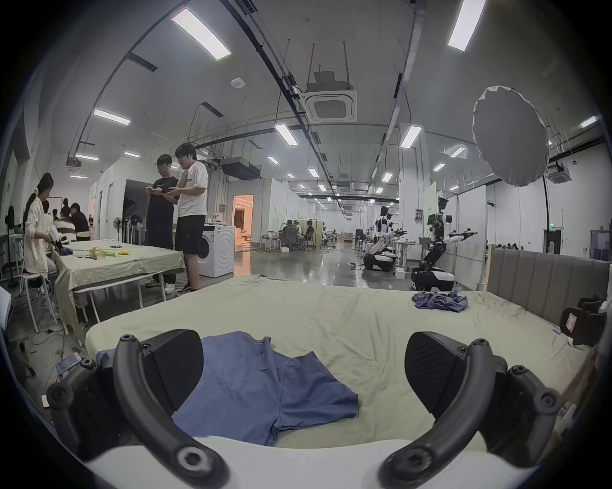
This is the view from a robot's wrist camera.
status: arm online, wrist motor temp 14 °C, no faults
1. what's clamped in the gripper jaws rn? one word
Nothing
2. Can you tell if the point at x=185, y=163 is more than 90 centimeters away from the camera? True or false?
true
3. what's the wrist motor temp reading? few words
14 °C
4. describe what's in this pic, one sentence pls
Black robot grippers reach over a pale green covered bed with blue clothing on it, in a large bright room with people and other robots in the background.
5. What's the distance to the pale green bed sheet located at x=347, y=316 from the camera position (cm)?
The pale green bed sheet located at x=347, y=316 sits about 72.6 centimeters away.
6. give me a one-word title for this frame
Workspace
